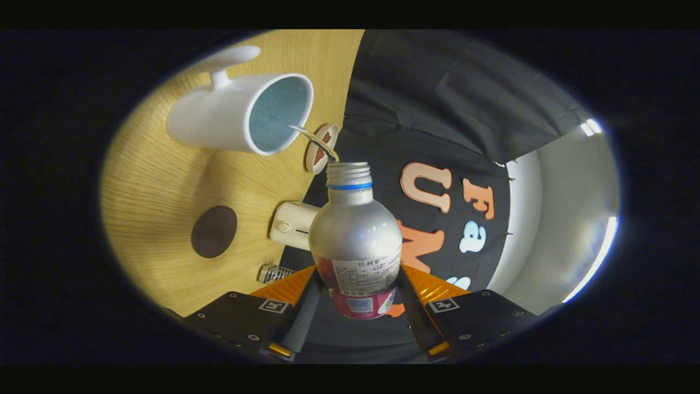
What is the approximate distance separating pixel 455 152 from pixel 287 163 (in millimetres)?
898

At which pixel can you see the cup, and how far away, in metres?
[240, 112], 0.055 metres

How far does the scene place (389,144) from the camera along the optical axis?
851mm

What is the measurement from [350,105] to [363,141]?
22.4 cm

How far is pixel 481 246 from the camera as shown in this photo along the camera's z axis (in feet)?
2.641

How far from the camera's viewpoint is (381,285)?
0.112 meters

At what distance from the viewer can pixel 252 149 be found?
76 mm

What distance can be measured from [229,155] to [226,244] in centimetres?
17.2

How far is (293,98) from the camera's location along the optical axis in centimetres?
9.6

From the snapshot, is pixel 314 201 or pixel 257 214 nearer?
pixel 257 214

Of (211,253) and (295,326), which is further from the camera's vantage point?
(211,253)

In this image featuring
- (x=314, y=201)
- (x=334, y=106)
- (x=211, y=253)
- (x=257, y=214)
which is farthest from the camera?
(x=314, y=201)

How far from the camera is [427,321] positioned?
0.211 feet

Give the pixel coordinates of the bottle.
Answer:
[356, 240]

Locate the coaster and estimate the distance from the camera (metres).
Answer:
[213, 232], 0.195 metres

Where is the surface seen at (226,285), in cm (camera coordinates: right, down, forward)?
(-25.6, 18.6, 24.9)

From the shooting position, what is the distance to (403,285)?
4.50 inches

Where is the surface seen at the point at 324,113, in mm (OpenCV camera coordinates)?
(-88, -297, 442)

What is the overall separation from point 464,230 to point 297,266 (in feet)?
2.793

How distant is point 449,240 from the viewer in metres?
0.797
